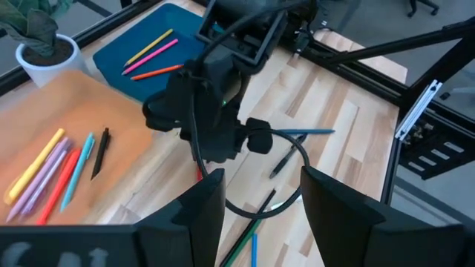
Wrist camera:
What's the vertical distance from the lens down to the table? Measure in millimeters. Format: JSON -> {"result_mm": 419}
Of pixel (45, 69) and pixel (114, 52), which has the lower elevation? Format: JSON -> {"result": "pixel (114, 52)"}
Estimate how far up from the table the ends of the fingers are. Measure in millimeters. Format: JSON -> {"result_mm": 319}
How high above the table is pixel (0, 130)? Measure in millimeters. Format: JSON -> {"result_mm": 45}
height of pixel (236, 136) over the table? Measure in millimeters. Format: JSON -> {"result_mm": 156}
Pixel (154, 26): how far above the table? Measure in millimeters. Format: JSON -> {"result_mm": 26}
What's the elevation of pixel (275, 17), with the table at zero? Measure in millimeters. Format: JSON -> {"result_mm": 281}
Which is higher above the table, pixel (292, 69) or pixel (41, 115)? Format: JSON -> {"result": "pixel (41, 115)"}
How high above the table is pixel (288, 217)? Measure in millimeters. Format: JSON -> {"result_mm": 0}
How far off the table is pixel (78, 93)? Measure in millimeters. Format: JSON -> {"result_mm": 22}
